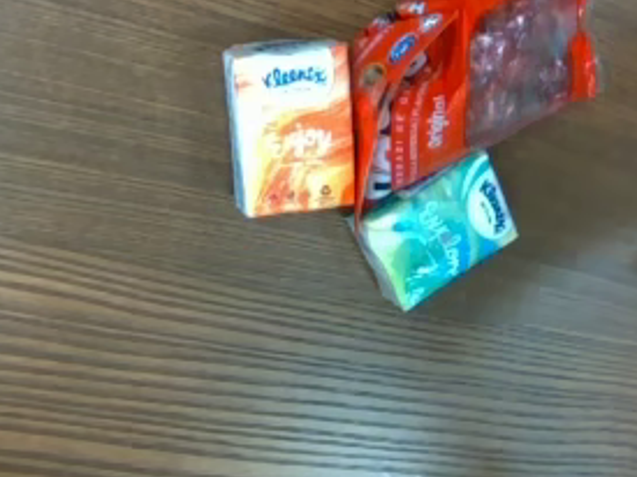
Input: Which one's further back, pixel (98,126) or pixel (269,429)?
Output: pixel (269,429)
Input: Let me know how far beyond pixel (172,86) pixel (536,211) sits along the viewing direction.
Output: 3.5 inches
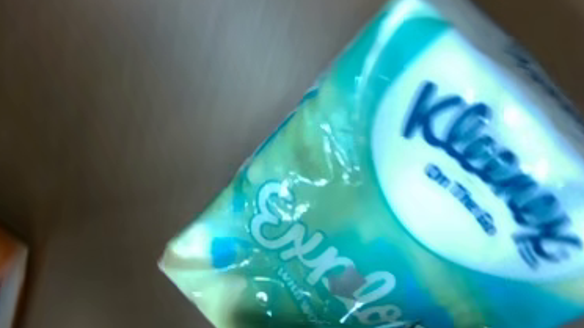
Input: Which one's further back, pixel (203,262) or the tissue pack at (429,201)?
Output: pixel (203,262)
